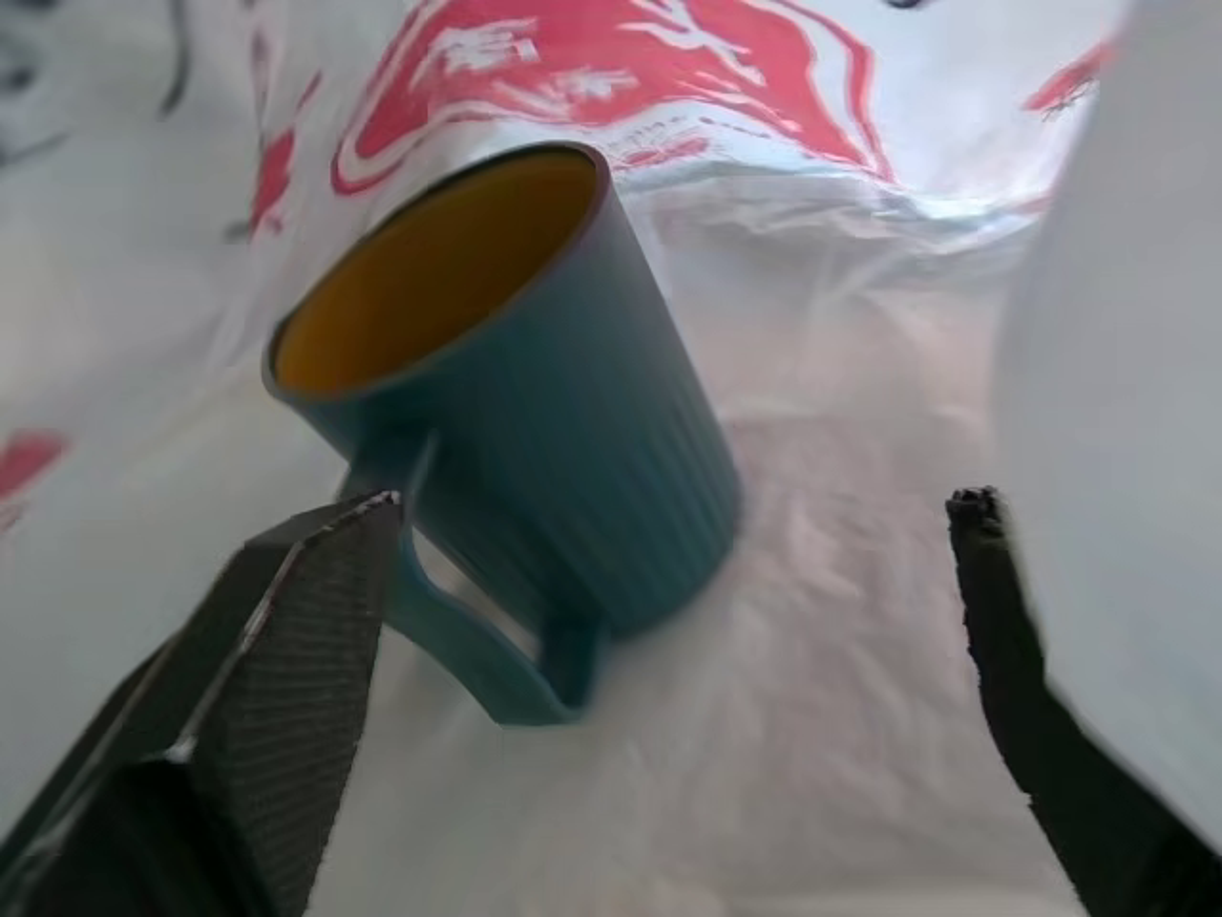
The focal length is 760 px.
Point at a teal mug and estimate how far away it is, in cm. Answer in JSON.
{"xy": [489, 358], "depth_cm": 11.4}
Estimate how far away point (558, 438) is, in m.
0.127
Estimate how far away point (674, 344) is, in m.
0.145
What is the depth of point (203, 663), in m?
0.061
